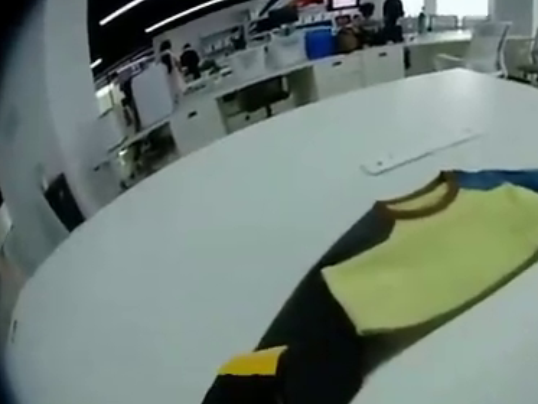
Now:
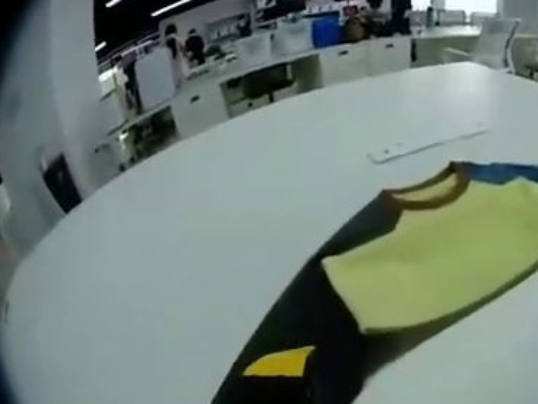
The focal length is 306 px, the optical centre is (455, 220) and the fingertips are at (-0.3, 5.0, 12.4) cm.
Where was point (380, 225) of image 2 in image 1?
[374, 235]
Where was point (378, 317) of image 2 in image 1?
[373, 320]
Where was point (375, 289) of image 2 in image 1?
[371, 294]
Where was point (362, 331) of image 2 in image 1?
[359, 332]
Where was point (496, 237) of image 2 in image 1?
[484, 241]
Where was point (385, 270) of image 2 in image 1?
[380, 276]
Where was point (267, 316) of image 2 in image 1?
[271, 325]
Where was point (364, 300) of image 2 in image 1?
[360, 305]
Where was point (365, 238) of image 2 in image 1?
[361, 248]
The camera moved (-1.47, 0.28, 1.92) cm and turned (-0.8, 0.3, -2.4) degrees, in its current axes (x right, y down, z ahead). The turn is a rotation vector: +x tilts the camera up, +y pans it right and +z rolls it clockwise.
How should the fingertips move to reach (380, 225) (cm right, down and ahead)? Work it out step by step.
Match in image 1: (374, 235)
Lens distortion: small
Without the rotation = (374, 235) rotated by (0.8, -0.3, 2.4) degrees = (372, 227)
Parallax in x = 372 - 380 = -8 px, too small to triangulate
Depth ≈ 36.9 cm
Right of the camera ≈ -9.3 cm
Down from the camera ≈ 0.7 cm
From the fingertips = (right, down, depth) - fingertips = (-9.3, 0.7, 36.9) - (-0.3, 5.0, 12.4) = (-9.0, -4.3, 24.5) cm
Between the fingers? no
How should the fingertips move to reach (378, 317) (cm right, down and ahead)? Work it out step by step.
Match in image 1: (373, 320)
Lens distortion: too large to triangulate
Depth ≈ 23.4 cm
Right of the camera ≈ -6.3 cm
Down from the camera ≈ 7.9 cm
From the fingertips = (right, down, depth) - fingertips = (-6.3, 7.9, 23.4) - (-0.3, 5.0, 12.4) = (-6.0, 2.9, 11.0) cm
Between the fingers? no
